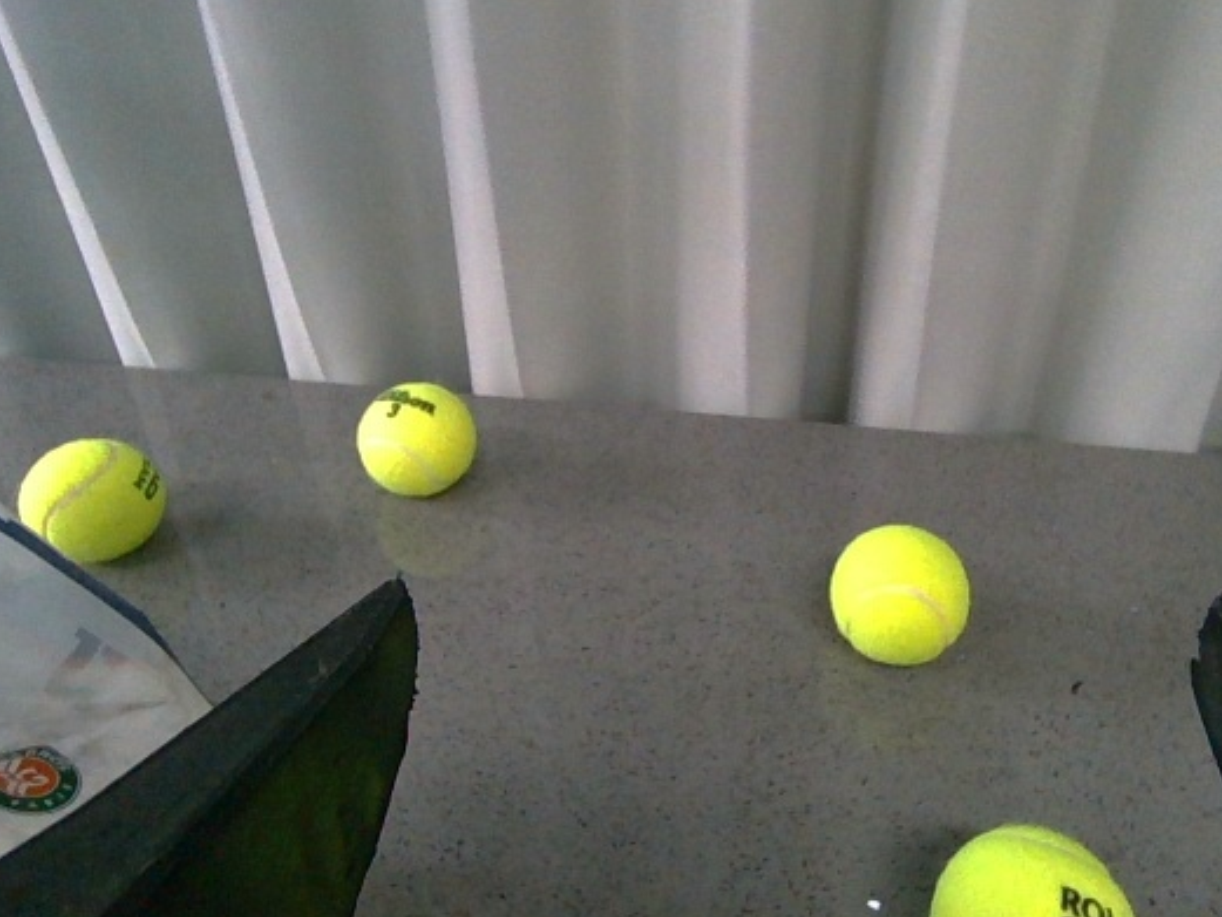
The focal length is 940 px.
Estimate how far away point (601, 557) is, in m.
0.538
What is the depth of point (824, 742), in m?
0.426
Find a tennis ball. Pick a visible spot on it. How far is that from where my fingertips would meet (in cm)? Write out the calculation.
Where the fingertips would meet: at (787, 612), depth ≈ 10.0 cm
Tennis ball: at (897, 589), depth ≈ 44.3 cm
Forward = object depth - fingertip depth = 44.3 - 10.0 = 34.3 cm
Right of the fingertips ≈ 7.9 cm
Down from the fingertips ≈ 6.6 cm
Distance = sqrt(forward^2 + right^2 + down^2) = sqrt(34.3^2 + 7.9^2 + 6.6^2) = 35.8 cm
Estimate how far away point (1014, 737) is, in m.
0.429
